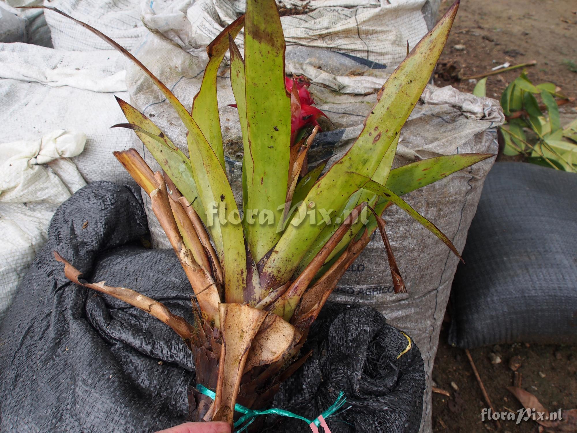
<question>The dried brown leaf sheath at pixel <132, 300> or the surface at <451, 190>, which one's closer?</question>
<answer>The dried brown leaf sheath at pixel <132, 300></answer>
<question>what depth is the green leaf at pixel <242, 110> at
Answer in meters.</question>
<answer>0.460 meters</answer>
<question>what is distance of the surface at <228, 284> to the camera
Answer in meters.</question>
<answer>0.485 meters</answer>
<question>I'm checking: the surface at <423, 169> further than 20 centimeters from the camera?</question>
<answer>Yep</answer>
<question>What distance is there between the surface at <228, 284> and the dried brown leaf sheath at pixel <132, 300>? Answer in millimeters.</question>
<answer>101 millimeters</answer>
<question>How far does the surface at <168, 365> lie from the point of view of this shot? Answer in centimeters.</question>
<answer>55.1 centimeters</answer>
